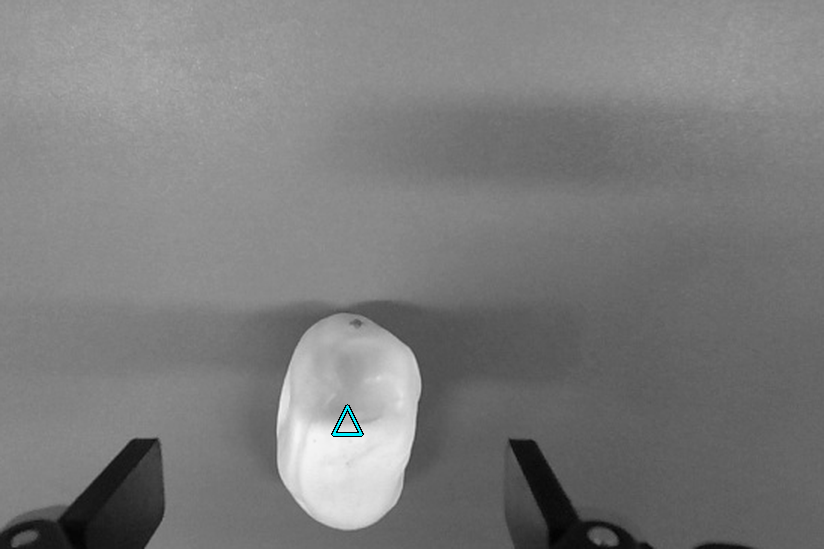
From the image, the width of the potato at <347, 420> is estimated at 6 centimeters.
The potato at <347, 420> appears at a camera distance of 21 centimeters.
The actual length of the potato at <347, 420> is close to 8 centimeters.
